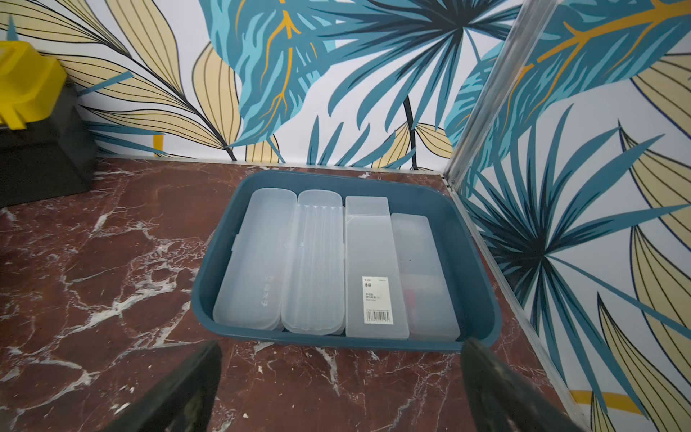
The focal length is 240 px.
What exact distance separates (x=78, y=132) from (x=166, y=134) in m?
0.131

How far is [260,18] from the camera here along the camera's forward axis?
1.315ft

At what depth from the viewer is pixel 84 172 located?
0.417 meters

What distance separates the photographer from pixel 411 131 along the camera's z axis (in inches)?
21.78

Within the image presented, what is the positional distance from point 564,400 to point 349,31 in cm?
58.8

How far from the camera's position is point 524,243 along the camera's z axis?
425 mm

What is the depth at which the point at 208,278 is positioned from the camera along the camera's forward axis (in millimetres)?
279

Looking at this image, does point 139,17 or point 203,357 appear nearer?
point 203,357

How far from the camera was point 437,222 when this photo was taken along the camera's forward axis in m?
0.422

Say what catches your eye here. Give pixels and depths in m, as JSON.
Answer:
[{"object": "barcode sticker", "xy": [375, 299], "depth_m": 0.291}, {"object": "blue tray", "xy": [470, 269], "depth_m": 0.335}]

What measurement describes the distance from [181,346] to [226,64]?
427 millimetres

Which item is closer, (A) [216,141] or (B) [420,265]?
(B) [420,265]

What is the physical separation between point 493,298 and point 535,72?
1.234 ft

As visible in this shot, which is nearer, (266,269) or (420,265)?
(266,269)

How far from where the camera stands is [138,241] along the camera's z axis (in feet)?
1.233

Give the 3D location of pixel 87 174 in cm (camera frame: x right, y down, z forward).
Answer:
(-44.6, -6.3, 42.9)

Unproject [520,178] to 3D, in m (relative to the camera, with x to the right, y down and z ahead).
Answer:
(0.329, -0.059, 0.439)

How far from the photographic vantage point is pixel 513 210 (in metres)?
0.451
